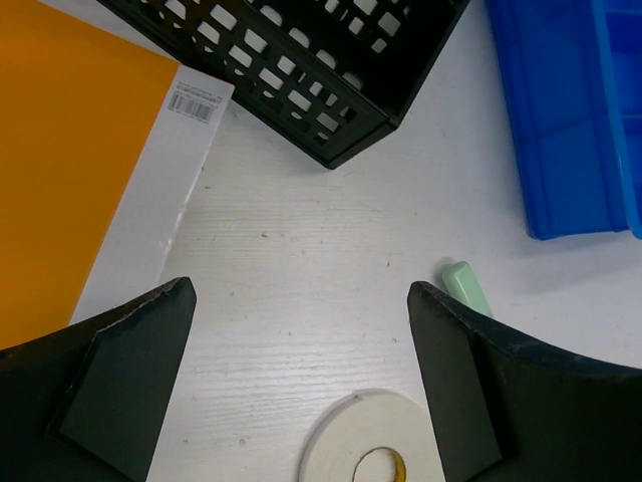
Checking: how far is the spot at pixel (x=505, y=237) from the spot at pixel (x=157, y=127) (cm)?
About 27.9 cm apart.
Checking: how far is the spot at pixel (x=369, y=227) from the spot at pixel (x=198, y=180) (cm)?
About 12.4 cm apart.
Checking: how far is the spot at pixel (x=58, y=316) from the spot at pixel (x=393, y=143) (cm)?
About 24.7 cm apart.
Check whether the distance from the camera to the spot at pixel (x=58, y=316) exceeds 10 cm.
yes
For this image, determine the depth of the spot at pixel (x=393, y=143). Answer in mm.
Around 300 mm.
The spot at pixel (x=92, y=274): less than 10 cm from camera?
no
